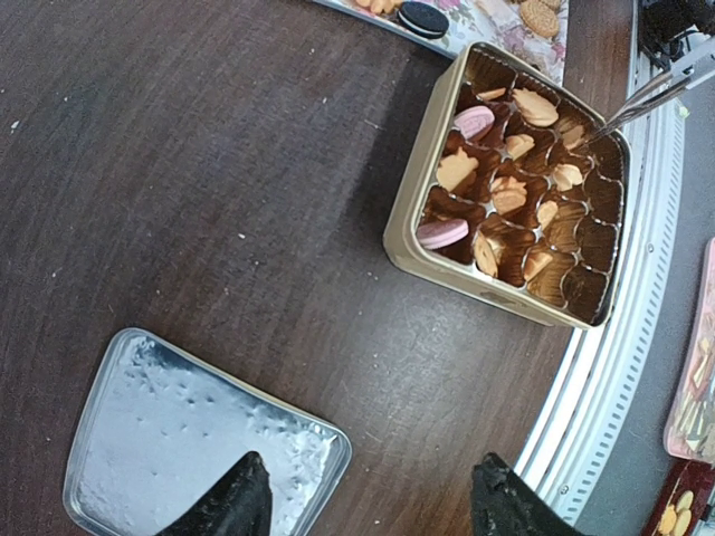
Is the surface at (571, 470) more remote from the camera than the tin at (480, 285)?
Yes

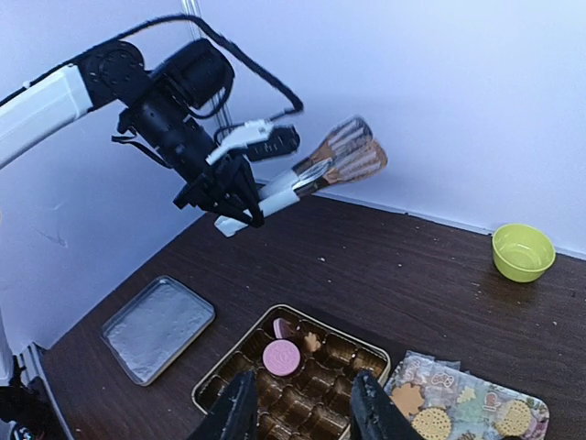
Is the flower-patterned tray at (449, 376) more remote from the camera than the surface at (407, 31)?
No

